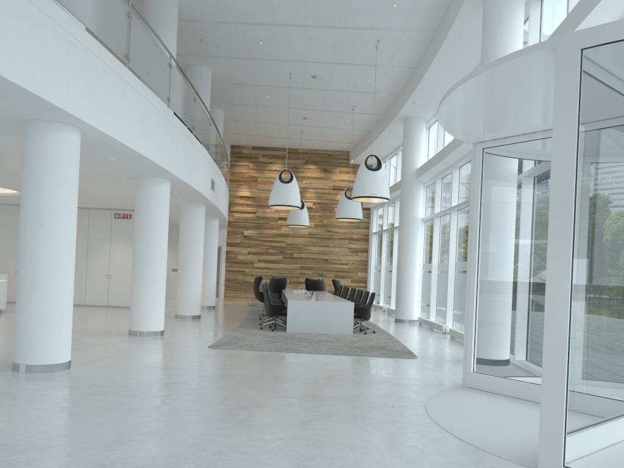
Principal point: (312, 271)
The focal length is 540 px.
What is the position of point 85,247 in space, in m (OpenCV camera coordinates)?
(-7.10, -0.74, 16.95)

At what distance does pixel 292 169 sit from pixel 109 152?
1531 centimetres

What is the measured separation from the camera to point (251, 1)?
422 inches

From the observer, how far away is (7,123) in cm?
687

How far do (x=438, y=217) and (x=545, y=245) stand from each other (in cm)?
928

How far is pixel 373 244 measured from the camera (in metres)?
23.2

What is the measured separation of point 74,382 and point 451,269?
32.6ft

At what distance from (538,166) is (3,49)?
18.8 ft

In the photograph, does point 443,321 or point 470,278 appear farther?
point 443,321

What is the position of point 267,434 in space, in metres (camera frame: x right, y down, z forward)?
(-0.38, 1.37, 4.56)

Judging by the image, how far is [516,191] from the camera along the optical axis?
21.3 feet

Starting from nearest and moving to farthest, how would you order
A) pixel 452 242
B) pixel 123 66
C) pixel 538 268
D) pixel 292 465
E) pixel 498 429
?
pixel 292 465, pixel 498 429, pixel 538 268, pixel 123 66, pixel 452 242

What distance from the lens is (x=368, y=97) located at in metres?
16.3

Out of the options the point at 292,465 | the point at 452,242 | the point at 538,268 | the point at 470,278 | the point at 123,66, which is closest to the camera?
the point at 292,465

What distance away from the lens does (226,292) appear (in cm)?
2324

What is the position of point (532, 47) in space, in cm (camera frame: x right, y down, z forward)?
(168, -171, 411)

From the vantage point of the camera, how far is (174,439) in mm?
4321

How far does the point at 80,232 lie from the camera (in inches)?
667

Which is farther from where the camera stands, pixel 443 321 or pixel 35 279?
pixel 443 321

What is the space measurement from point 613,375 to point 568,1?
6.01 metres

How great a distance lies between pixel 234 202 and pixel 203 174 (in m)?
10.5

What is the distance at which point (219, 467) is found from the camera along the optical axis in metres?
3.74

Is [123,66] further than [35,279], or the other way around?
[123,66]
